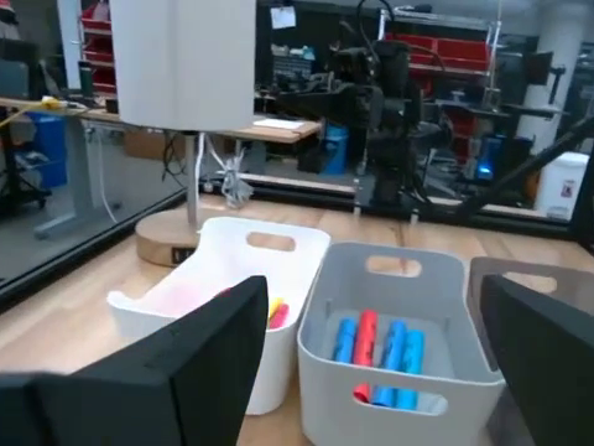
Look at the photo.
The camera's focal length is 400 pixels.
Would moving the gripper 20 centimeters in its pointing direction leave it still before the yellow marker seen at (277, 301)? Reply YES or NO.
YES
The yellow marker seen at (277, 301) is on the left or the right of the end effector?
left
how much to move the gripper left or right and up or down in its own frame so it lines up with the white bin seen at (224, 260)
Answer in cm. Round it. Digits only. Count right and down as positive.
[-14, 13]
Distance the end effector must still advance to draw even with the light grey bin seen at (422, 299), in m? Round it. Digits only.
0.28
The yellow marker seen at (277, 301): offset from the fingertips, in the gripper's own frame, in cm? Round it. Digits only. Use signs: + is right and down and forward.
[-8, 16, 28]
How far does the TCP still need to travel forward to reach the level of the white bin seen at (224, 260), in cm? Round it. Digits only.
31
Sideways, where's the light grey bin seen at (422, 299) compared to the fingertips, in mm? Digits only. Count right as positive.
74
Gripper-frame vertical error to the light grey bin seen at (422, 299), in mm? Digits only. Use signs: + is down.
162
